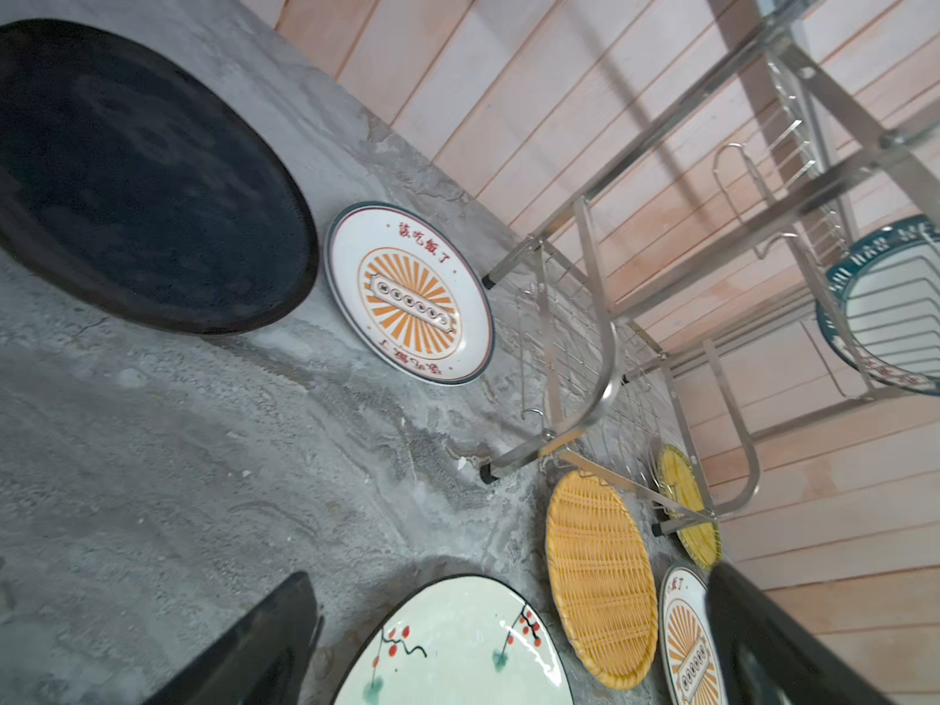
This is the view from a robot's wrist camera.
**In the wrist image, what vertical offset does the black plate at x=119, y=180 have from the end effector's pointing axis in m? Number only. Positive means up.**
0.075

**How much must you move, and which ways, to put your fingers on the cream floral plate at x=460, y=647 in m? Number only. Use signs: + is right and up and forward.**
-0.030, -0.182, 0.092

**How much more must the gripper move forward for its fingers to be level with the black plate at x=119, y=180 in m? Number only.**
0.193

**How far is the woven orange plate at x=601, y=576 in front of your fingers, counting only the direction they point in m? Number only.**
0.201

**Which direction, left or right, aligns the end effector with the black plate at x=119, y=180?**
left

**How far should the hand move laterally to line up with the woven orange plate at x=601, y=576 in m? Number only. Use signs: + is right.**
0.095

